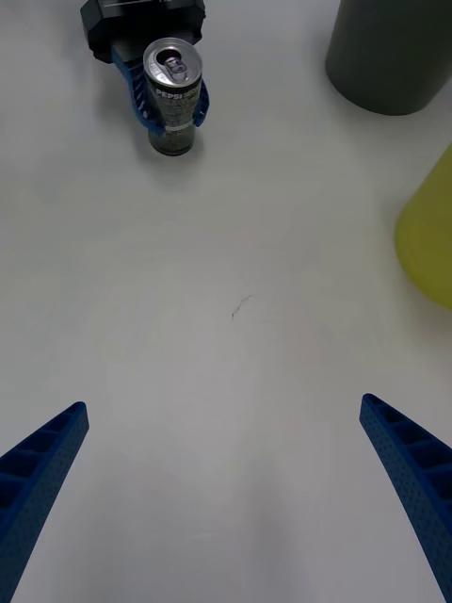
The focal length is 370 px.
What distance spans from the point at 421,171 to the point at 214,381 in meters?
0.358

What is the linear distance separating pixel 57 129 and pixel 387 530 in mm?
499

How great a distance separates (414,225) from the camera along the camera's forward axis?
1.178 feet

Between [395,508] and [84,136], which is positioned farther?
[84,136]

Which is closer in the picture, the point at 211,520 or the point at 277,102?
the point at 211,520

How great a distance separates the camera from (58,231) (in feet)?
1.172

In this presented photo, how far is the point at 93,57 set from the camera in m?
0.436

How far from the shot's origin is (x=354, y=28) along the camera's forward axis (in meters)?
0.416

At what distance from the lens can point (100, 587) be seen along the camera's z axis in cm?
25.7

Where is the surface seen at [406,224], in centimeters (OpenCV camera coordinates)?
(18.9, -8.2, 37.8)

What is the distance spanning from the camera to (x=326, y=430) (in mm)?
318

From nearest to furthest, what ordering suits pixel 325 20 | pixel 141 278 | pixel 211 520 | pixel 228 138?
1. pixel 211 520
2. pixel 141 278
3. pixel 228 138
4. pixel 325 20

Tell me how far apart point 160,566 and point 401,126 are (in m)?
0.544

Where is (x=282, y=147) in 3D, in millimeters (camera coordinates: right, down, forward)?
(70, -185, 434)

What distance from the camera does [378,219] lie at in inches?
16.24

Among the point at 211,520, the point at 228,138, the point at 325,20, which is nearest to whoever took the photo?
the point at 211,520

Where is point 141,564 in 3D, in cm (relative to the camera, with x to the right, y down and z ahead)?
(-5.8, 18.9, 26.6)

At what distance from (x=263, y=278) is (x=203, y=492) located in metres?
0.198

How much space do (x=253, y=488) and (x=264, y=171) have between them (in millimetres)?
323

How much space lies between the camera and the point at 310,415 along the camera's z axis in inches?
12.65

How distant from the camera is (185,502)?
0.932ft

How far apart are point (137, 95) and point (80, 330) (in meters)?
0.218

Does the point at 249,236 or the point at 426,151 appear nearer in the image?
the point at 249,236
